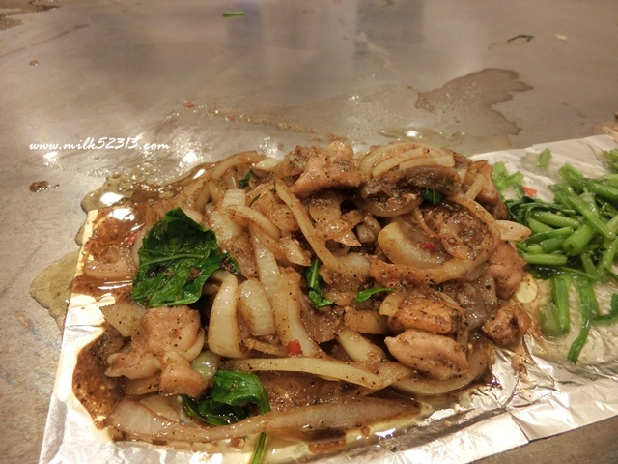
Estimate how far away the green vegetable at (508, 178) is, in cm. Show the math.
Edge pixels: (492, 176), (523, 176)
Real span ≈ 2.6 cm
Apparent span = 523 - 492 = 31 px
Focal length ≈ 430 px
Depth = focal length · real span / apparent span = 430 · 2.6 / 31 = 36.1 cm
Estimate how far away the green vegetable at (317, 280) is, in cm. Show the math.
Edge pixels: (313, 259), (329, 306)
Real span ≈ 2.7 cm
Apparent span = √((329 - 313)² + (306 - 259)²) = 50 px
Depth = focal length · real span / apparent span = 430 · 2.7 / 50 = 23.2 cm
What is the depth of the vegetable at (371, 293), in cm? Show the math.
Edge pixels: (355, 301), (391, 288)
Real span ≈ 2.0 cm
Apparent span = √((391 - 355)² + (301 - 288)²) = 38 px
Depth = focal length · real span / apparent span = 430 · 2.0 / 38 = 22.6 cm
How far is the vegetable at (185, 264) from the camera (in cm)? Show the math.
Edge pixels: (131, 298), (215, 236)
Real span ≈ 6.3 cm
Apparent span = √((215 - 131)² + (298 - 236)²) = 104 px
Depth = focal length · real span / apparent span = 430 · 6.3 / 104 = 26.0 cm
